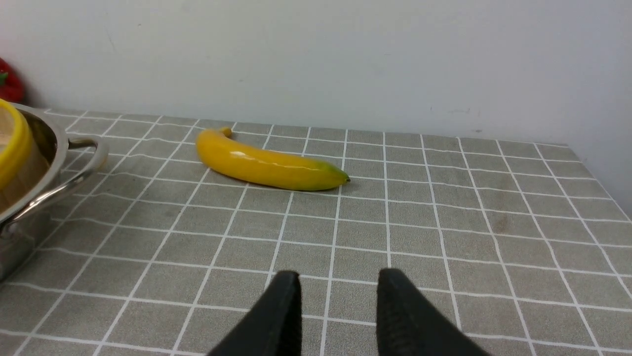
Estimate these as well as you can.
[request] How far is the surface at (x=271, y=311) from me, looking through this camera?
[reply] Approximately 0.091 m
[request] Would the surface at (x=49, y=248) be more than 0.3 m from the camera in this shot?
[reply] Yep
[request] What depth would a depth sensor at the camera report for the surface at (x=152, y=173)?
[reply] Approximately 0.469 m
